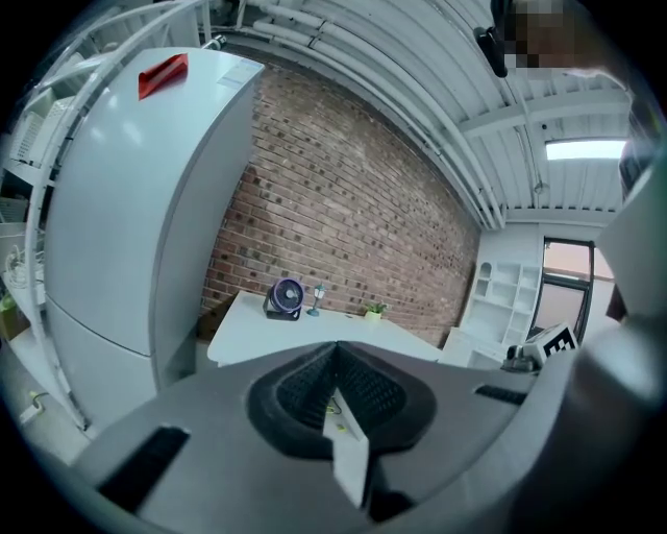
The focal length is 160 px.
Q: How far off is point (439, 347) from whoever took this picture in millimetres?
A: 2043
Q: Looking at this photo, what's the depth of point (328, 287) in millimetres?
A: 1076
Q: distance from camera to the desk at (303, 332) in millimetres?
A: 640
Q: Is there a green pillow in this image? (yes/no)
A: no
